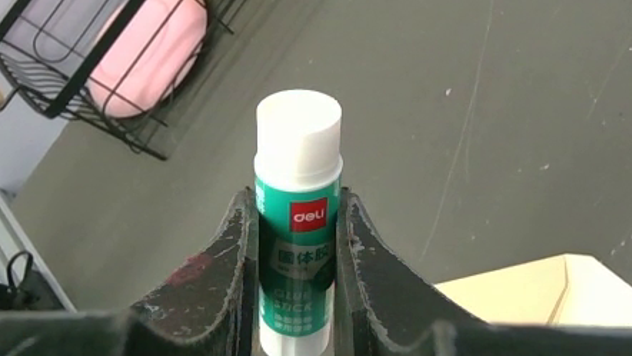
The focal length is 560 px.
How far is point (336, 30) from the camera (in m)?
0.614
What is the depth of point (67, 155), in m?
0.780
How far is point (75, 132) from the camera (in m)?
0.795
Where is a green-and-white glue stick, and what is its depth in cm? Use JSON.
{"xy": [296, 162], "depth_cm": 11.3}
